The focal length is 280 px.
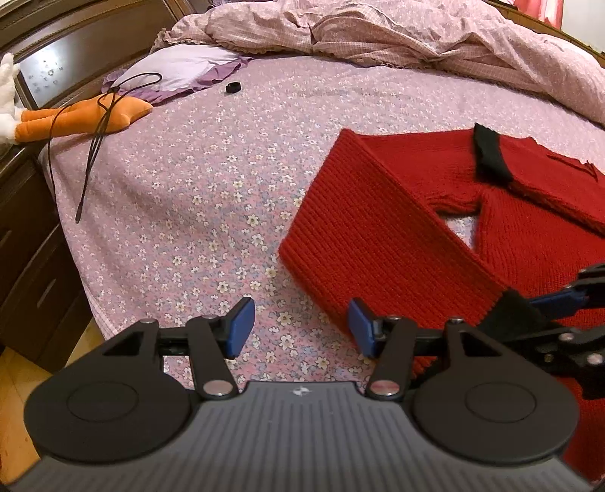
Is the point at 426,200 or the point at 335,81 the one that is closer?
the point at 426,200

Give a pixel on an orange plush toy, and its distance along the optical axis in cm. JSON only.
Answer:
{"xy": [76, 119], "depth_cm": 38.4}

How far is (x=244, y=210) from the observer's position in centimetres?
26.6

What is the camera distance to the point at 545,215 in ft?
0.710

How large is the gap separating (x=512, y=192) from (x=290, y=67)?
1.807ft

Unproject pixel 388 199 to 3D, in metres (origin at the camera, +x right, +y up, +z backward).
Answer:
(0.063, 0.028, -0.201)

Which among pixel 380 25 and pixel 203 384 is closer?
pixel 203 384

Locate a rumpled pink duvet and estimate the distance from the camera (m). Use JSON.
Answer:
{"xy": [378, 34], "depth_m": 0.524}

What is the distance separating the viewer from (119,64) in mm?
647

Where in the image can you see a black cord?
(101, 125)

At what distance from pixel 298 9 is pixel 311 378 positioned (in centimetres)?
88.2

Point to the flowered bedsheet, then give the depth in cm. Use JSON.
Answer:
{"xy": [197, 197], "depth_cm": 28.2}

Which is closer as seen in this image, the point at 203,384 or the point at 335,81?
the point at 203,384

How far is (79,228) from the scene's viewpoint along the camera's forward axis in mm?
359

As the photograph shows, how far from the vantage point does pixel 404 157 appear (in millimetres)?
269

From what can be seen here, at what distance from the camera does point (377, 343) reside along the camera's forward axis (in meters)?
0.097

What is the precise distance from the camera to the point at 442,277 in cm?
16.4

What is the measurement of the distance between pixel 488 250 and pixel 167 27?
1.193 metres

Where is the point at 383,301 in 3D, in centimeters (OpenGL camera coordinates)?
(4.9, -3.9, -16.5)

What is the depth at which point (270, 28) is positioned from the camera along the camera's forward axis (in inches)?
23.88

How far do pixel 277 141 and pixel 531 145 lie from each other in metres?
0.377
